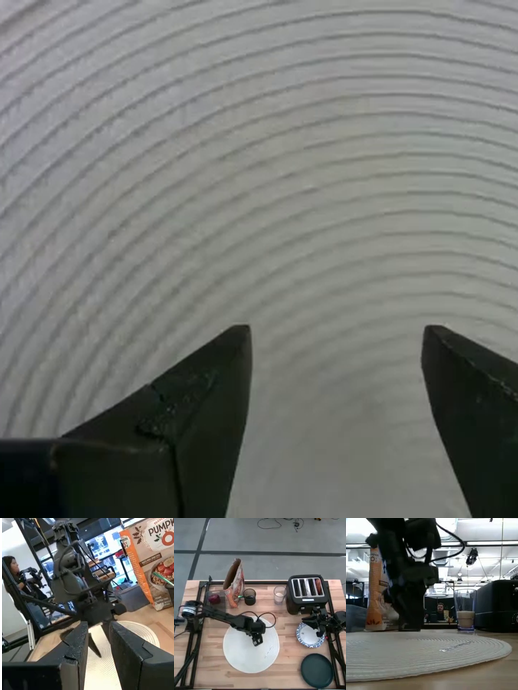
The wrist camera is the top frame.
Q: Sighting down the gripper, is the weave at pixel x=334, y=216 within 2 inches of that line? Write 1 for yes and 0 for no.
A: 1
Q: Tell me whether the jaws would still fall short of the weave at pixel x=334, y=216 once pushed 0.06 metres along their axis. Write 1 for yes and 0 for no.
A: 0
